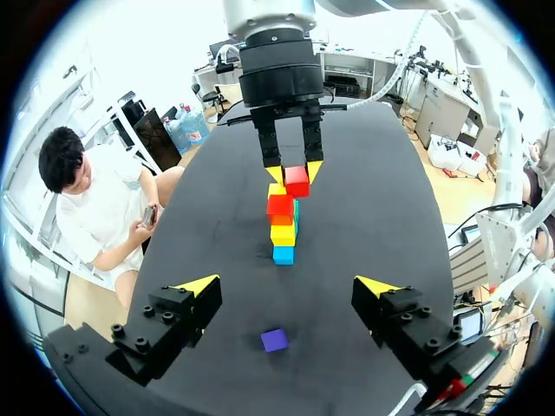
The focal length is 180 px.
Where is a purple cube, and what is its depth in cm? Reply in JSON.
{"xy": [274, 340], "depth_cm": 21.3}
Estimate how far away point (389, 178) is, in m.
0.381
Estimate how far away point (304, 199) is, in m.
0.372
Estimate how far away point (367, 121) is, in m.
0.519
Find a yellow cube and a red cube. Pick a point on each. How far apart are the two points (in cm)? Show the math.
Yellow cube: pixel (282, 234), depth ≈ 23.8 cm
Red cube: pixel (297, 185), depth ≈ 23.4 cm
Difference in the image plane ≈ 6.6 cm
Depth difference = 23.8 - 23.4 = 0.4 cm
Distance = sqrt(difference in the image plane^2 + depth difference^2) = sqrt(6.6^2 + 0.4^2) = 6.6 cm
